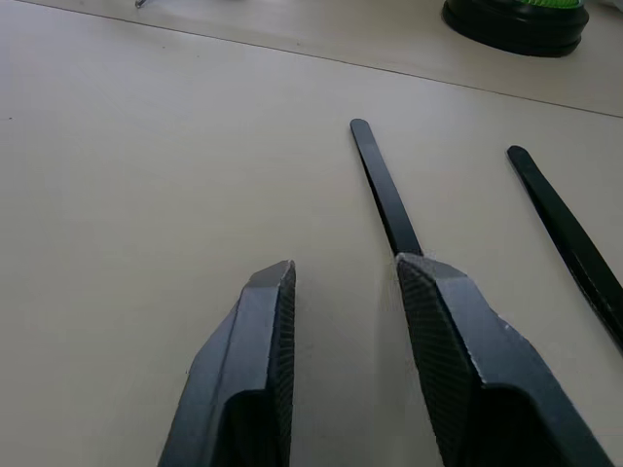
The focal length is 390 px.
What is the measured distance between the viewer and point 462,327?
6.9 centimetres

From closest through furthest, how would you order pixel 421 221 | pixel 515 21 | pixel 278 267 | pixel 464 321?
pixel 464 321
pixel 278 267
pixel 421 221
pixel 515 21

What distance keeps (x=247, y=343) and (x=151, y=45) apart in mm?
150

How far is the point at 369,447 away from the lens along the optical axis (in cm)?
7.5

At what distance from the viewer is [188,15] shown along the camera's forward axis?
0.19 metres

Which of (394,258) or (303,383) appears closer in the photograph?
(303,383)

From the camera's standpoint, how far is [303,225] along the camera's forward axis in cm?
11.4

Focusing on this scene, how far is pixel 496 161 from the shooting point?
146 millimetres

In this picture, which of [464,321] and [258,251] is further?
[258,251]

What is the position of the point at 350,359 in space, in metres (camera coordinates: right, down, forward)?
(0.009, 0.028, 0.085)

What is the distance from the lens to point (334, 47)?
190mm

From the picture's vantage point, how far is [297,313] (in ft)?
0.30

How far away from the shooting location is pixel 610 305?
4.12 inches

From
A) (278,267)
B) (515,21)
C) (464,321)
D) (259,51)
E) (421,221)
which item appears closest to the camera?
(464,321)

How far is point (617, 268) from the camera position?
11.7 cm

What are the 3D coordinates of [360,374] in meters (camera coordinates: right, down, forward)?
(0.011, 0.031, 0.083)

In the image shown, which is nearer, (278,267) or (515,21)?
(278,267)

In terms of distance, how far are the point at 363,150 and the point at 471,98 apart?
2.95 inches

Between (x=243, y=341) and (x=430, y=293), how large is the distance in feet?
0.13

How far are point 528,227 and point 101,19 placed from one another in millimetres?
200

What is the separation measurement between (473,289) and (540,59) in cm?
20.0

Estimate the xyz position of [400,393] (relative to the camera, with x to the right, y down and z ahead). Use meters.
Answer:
(0.019, 0.034, 0.081)

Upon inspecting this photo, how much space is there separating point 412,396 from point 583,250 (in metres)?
0.08
